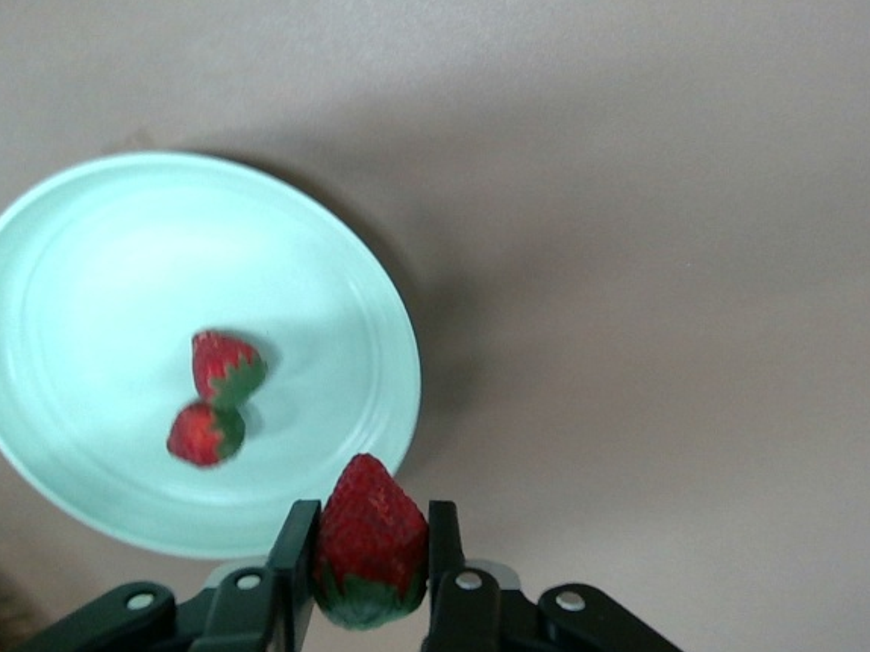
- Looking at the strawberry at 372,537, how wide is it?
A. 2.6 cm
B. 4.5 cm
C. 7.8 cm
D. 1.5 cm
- A. 2.6 cm
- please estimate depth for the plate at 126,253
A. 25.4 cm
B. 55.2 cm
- A. 25.4 cm
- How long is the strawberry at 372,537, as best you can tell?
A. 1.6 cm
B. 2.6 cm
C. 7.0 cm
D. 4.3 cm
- D. 4.3 cm
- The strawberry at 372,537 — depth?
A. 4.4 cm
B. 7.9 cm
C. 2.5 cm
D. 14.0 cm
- D. 14.0 cm
